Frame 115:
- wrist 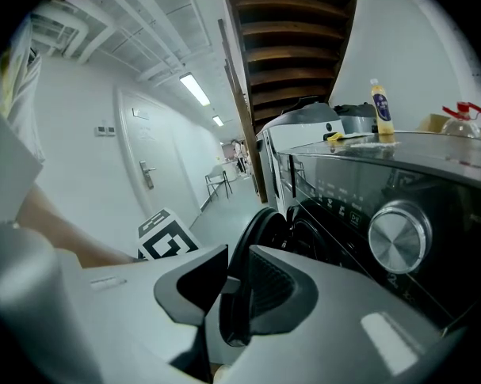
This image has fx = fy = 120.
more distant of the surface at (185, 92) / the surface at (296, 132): The surface at (185, 92)
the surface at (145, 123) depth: 1.23 m
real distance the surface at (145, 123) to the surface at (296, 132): 1.83 m
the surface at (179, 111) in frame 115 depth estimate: 2.16 m
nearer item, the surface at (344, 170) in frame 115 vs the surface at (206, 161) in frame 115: The surface at (344, 170) in frame 115
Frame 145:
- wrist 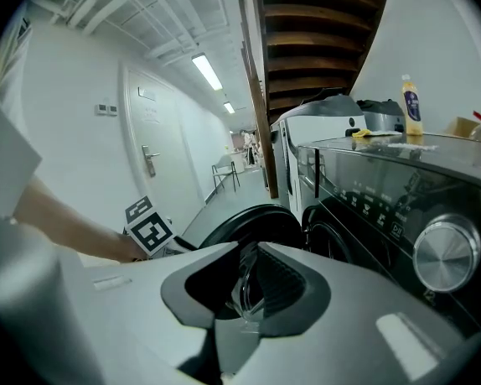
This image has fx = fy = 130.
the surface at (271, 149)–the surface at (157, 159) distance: 1.45 m
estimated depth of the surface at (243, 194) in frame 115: 2.53 m
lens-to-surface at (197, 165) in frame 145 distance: 2.29 m
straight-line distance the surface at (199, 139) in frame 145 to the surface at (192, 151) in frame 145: 0.46 m
